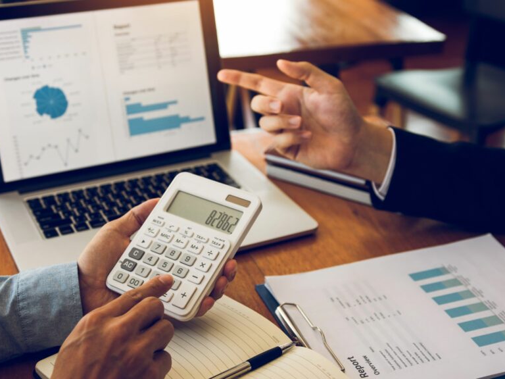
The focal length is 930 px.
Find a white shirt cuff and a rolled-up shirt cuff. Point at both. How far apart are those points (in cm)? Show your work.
White shirt cuff: at (388, 174), depth ≈ 116.4 cm
Rolled-up shirt cuff: at (48, 304), depth ≈ 96.5 cm
Offset in the image plane ≈ 41.0 cm
Depth offset = 116.4 - 96.5 = 19.9 cm
Straight-line distance = √(offset in the image plane² + depth offset²) = √(41.0² + 19.9²) = 45.6 cm
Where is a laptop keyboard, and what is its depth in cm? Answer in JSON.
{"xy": [108, 199], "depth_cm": 118.0}
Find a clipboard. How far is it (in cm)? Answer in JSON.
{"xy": [290, 323], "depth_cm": 96.6}
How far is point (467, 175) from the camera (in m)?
1.18
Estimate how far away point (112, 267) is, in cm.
98.8
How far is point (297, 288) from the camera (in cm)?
103.1
